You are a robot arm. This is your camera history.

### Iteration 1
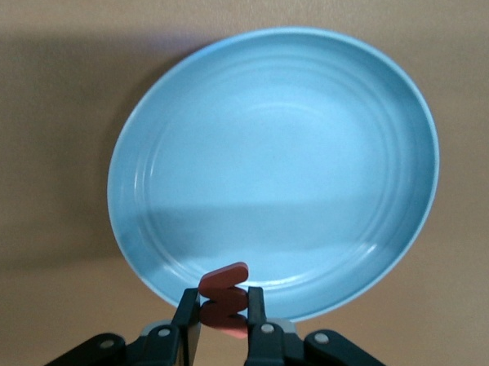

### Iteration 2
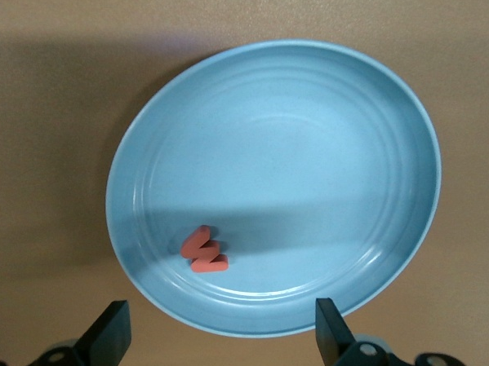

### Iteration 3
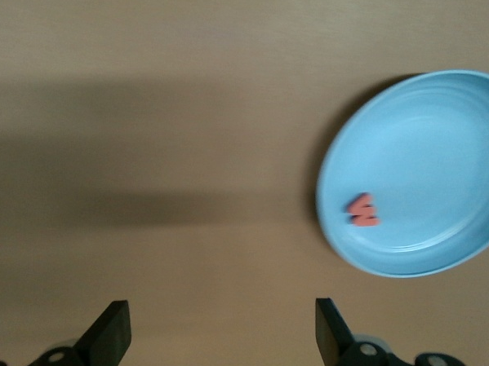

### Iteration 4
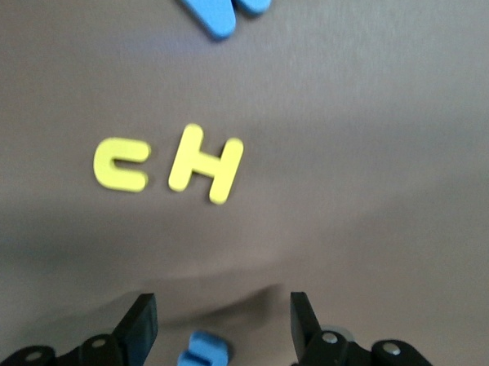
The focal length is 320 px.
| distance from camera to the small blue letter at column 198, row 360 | 17 centimetres |
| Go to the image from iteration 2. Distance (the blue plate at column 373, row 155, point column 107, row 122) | 16 centimetres |
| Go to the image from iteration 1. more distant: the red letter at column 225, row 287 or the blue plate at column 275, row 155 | The blue plate |
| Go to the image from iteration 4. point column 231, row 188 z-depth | 16 centimetres |
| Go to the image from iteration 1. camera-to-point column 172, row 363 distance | 9 centimetres |
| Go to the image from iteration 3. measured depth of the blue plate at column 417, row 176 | 30 centimetres |
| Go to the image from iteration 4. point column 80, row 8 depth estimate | 14 centimetres |
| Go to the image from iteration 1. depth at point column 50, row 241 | 21 centimetres |
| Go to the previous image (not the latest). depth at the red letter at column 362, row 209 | 30 centimetres |
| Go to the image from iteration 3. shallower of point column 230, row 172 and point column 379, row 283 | Point column 230, row 172 |
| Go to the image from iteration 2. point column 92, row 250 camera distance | 21 centimetres |
